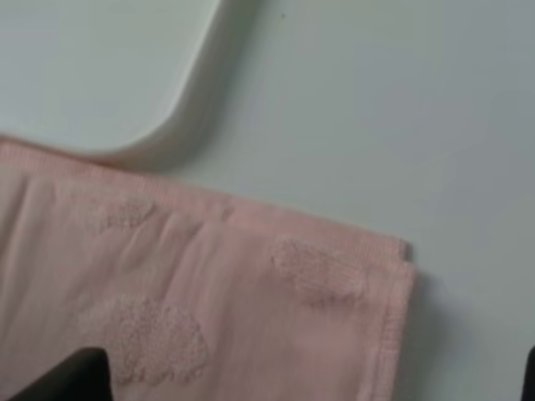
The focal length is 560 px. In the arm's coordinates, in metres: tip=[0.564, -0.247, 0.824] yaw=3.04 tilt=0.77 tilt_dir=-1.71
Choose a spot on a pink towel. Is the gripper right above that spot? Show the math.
Pink towel: at (256, 330)
Spot straight below the gripper: (287, 393)
Gap right in the image ≈ -0.011 m
Gap up in the image ≈ 0.022 m
Image right, in the arm's axes = (cos(yaw), sin(yaw)) = (cos(3.04), sin(3.04)) = (-0.995, 0.101)
Image up, in the arm's axes = (-sin(yaw), cos(yaw)) = (-0.101, -0.995)
Move = gap right × image right + gap up × image up = -0.011 × (-0.995, 0.101) + 0.022 × (-0.101, -0.995) = (0.009, -0.023) m
Target = tip + move = (0.564, -0.247) + (0.009, -0.023) = (0.573, -0.270) m
Distance to move = √(0.009² + (-0.023)²) = 0.025 m
Lined up (within 0.02 m)? 0.025 ≥ 0.02, so no
